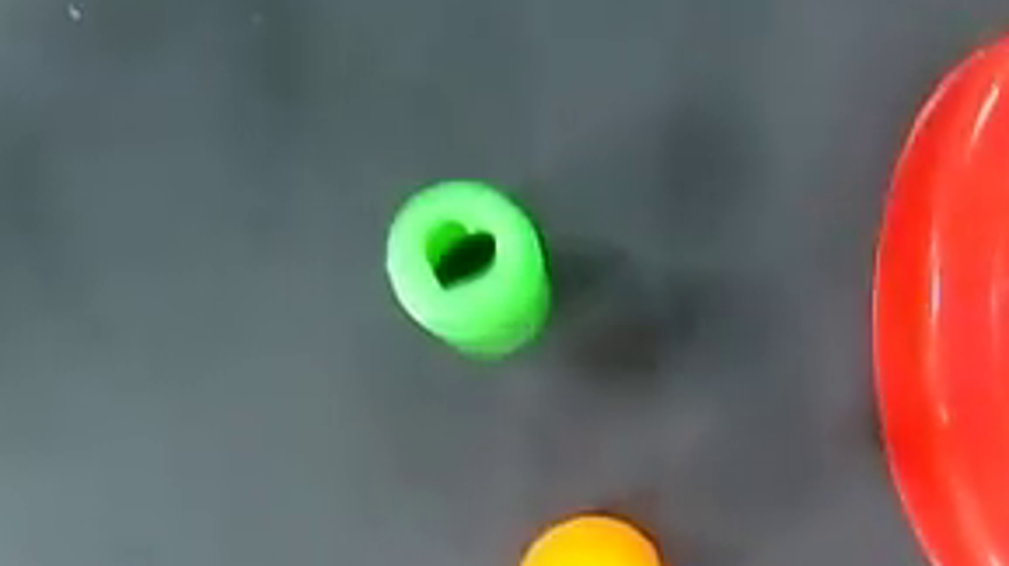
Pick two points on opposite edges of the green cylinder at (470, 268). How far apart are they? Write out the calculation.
True size: about 2.2 cm
Edges: (403, 302), (535, 237)
Size in the image = sqrt((535 - 403)^2 + (302 - 237)^2) = 147 px
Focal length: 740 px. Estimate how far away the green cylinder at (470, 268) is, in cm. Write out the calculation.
Depth = focal length * true size / size in the image = 740 * 2.2 / 147 = 11.1 cm
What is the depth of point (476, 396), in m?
0.160
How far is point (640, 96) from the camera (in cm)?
15.6
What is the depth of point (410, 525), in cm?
16.2
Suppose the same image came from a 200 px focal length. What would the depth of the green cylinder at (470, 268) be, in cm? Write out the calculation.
Depth = focal length * true size / size in the image = 200 * 2.2 / 147 = 3.0 cm
